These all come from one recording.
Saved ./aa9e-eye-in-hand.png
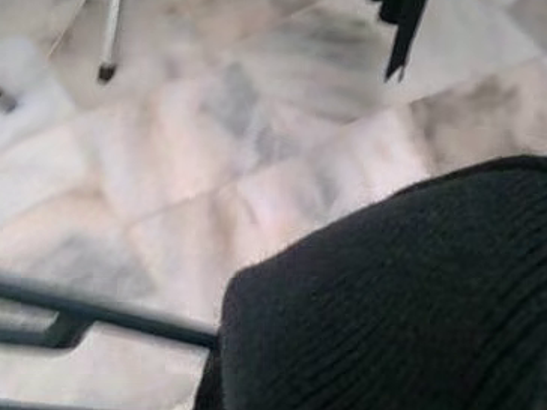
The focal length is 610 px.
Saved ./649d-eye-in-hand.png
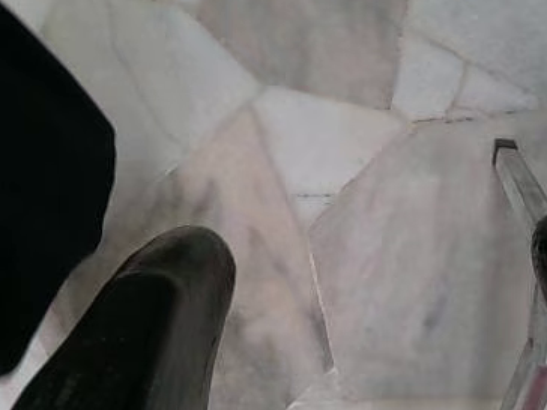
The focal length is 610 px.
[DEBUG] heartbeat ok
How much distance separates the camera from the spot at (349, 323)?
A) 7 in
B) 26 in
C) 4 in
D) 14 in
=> B)
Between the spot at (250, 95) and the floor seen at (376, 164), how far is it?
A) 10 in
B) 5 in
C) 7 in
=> C)
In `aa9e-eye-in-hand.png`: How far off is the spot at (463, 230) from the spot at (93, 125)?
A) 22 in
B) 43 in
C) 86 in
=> B)
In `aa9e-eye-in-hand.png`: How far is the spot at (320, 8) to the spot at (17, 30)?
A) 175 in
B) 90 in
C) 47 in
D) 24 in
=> D)
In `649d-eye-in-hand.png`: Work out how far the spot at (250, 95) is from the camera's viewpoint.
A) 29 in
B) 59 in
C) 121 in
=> A)
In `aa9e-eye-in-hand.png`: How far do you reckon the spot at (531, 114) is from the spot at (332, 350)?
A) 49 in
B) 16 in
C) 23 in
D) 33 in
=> A)
